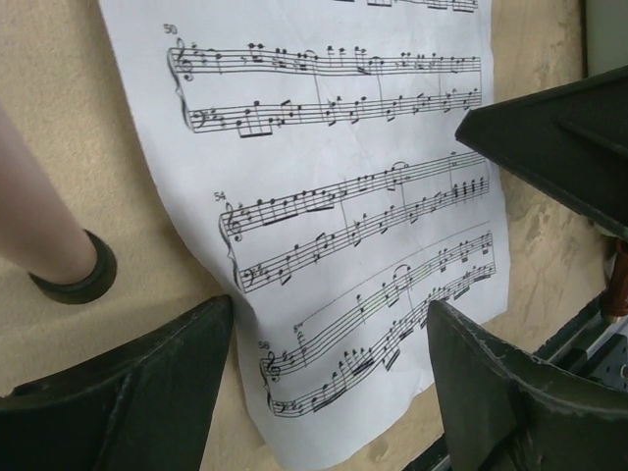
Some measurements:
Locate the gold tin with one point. not in the image
